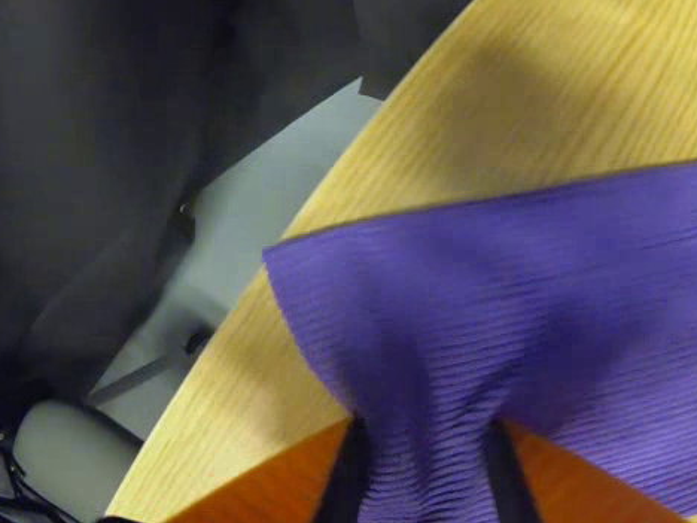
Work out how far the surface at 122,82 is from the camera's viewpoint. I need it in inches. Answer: The surface at 122,82 sits about 20.1 in away.
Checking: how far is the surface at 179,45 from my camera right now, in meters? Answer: 0.549 m from the camera.
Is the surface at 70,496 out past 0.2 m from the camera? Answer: Yes.
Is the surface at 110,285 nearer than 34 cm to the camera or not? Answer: No.
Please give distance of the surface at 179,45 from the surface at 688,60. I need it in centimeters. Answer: My estimate is 59.6 cm.
